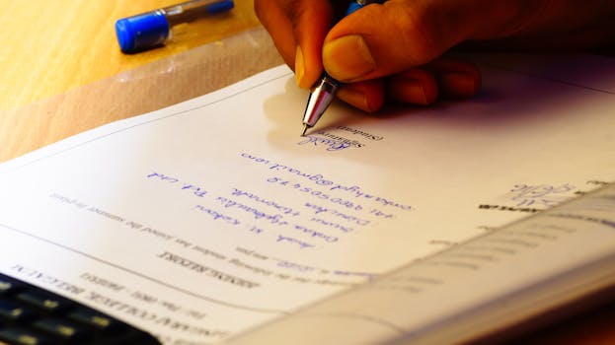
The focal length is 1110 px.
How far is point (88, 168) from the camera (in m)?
0.357
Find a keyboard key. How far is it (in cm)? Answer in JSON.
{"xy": [44, 301], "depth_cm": 29.0}
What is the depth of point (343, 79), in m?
0.397
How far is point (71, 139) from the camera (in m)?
0.375
